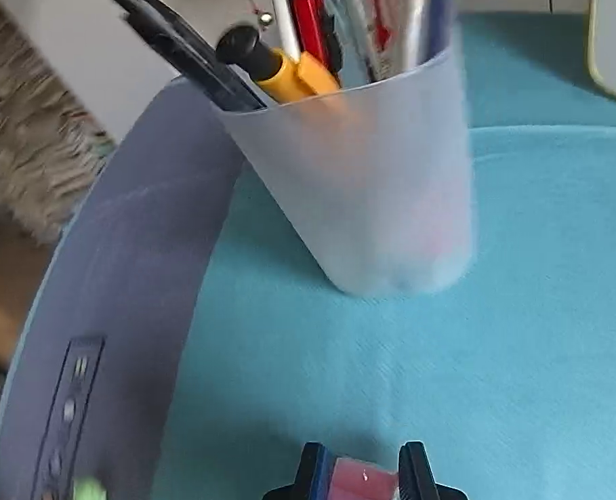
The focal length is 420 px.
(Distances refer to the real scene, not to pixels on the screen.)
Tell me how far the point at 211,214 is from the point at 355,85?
0.413 ft

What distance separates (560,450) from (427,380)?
5.4cm

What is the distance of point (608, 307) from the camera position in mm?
125

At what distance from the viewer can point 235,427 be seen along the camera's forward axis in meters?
0.15

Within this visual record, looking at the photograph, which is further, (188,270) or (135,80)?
(135,80)

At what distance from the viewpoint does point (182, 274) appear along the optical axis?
0.22 metres

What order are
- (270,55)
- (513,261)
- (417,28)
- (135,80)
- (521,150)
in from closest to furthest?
(270,55) → (417,28) → (513,261) → (521,150) → (135,80)

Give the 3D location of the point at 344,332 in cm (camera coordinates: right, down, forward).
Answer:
(1.4, 3.2, 16.1)

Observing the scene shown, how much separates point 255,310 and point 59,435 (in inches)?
5.57

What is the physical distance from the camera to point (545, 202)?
162 mm

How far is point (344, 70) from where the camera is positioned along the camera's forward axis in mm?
140

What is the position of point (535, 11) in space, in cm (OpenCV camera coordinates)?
(17.4, -21.4, 27.2)

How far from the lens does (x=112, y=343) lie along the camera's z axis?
21.2cm

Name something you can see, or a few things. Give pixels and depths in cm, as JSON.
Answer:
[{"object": "frosted white pen cup", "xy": [366, 175], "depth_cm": 11.9}]

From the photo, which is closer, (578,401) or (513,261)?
(578,401)

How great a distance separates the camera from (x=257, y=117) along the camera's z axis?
10.8 centimetres

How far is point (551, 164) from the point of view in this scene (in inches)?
6.80
